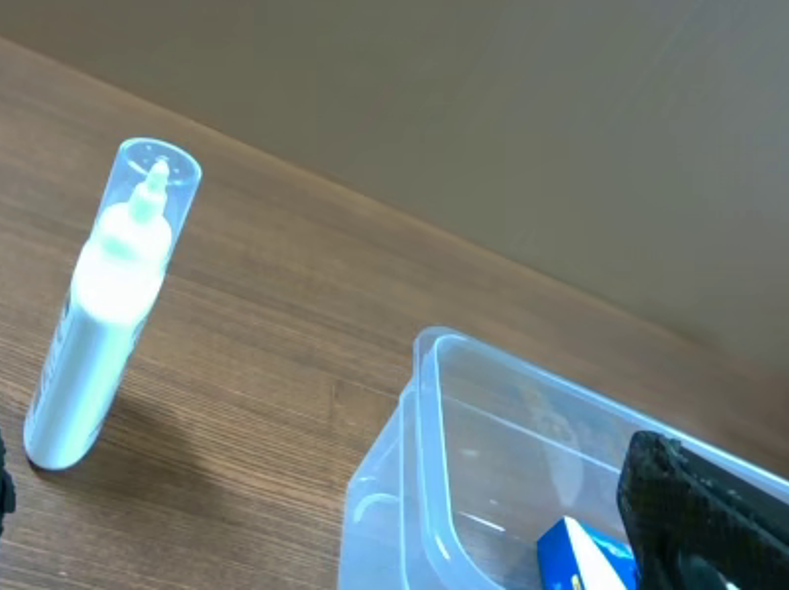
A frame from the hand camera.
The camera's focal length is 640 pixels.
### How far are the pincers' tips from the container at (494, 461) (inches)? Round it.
10 inches.

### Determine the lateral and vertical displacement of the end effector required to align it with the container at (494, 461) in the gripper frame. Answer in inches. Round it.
Right by 3 inches; down by 6 inches.

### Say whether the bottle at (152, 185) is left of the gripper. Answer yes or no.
Yes.

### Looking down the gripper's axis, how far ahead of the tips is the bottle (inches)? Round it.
5 inches.

